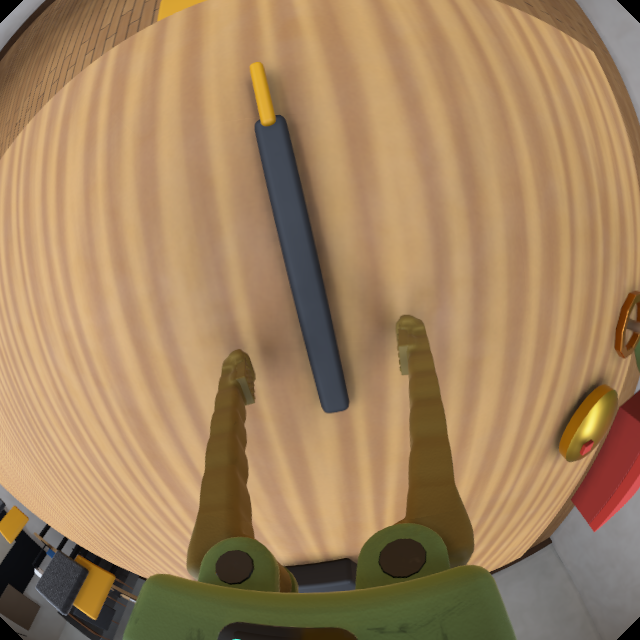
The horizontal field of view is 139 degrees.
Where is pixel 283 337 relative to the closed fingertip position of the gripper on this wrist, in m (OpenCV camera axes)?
(-0.028, -0.007, 0.016)

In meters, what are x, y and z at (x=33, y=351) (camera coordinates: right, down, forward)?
(-0.388, 0.043, 0.200)

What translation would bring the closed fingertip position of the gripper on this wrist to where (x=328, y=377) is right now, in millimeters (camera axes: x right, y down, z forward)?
(4, 21, 10)

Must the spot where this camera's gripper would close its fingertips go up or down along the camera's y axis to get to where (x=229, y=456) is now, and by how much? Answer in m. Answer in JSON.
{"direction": "down", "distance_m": 0.027}

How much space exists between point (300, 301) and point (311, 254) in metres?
0.03

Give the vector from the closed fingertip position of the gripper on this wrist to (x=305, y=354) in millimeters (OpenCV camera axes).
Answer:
(-13, 6, 20)

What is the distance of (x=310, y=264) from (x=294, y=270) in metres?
0.01

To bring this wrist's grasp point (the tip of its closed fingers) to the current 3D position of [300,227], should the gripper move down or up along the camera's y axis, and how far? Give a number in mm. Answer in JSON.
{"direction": "up", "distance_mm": 76}

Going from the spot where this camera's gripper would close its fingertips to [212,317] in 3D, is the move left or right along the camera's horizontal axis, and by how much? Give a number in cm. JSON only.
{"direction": "left", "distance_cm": 8.2}

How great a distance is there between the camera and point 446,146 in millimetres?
147

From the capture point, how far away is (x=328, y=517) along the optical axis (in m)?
0.25

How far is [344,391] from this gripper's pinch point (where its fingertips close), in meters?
0.04

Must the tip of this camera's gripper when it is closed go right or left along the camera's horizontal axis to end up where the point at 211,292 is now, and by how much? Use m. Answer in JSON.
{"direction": "left", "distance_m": 0.081}

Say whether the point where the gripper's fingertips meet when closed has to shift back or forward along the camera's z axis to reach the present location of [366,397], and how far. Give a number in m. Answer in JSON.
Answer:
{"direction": "forward", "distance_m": 0.030}

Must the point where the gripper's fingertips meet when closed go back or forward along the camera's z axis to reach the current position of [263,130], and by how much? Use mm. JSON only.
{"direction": "back", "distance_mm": 37}

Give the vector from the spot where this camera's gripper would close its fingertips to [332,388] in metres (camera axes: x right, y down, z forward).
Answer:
(0.007, 0.030, 0.012)

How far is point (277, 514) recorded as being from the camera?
0.831 ft

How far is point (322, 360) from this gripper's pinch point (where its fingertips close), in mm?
10

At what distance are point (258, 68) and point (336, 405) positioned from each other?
0.25 m

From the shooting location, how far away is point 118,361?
198 millimetres
